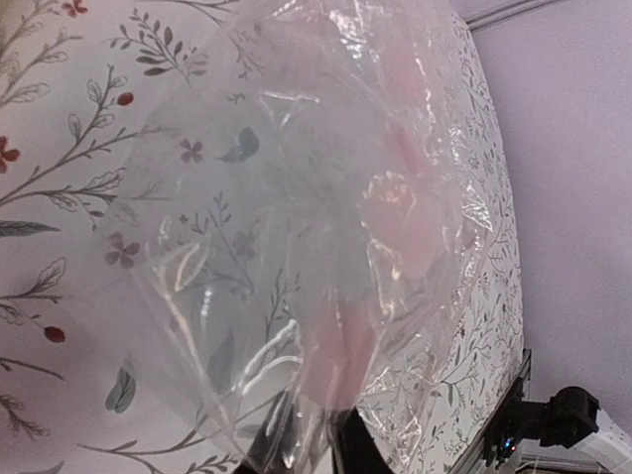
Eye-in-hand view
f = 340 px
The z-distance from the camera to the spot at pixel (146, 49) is 5.0 inches.
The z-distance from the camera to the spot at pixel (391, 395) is 8.9 inches.
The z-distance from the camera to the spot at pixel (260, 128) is 6.7 inches.
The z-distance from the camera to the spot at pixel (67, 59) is 4.0 inches.
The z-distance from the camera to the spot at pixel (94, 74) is 4.3 inches.
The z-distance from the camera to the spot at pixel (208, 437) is 5.1 inches.
